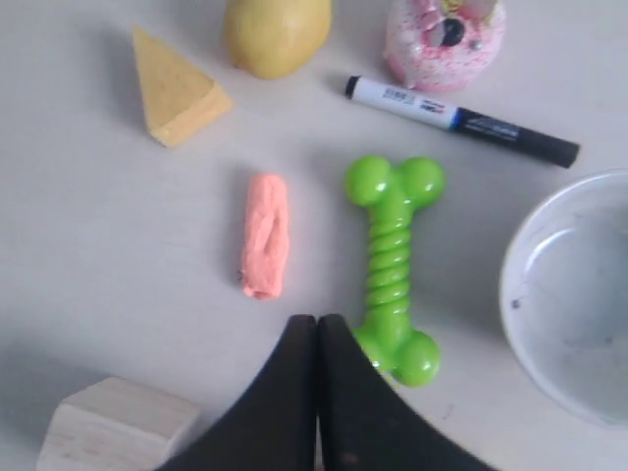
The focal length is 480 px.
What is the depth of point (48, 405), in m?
0.307
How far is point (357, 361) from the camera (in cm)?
9.2
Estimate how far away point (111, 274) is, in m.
0.315
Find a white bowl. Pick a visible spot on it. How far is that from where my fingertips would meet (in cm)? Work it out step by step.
Where the fingertips would meet: at (318, 352), depth ~ 12.0 cm
White bowl: at (563, 289), depth ~ 28.4 cm
Forward = object depth - fingertip depth = 28.4 - 12.0 = 16.4 cm
Right of the fingertips ~ 14.5 cm
Down from the fingertips ~ 0.9 cm
Straight-line distance = sqrt(forward**2 + right**2 + down**2) = sqrt(16.4**2 + 14.5**2 + 0.9**2) = 21.9 cm
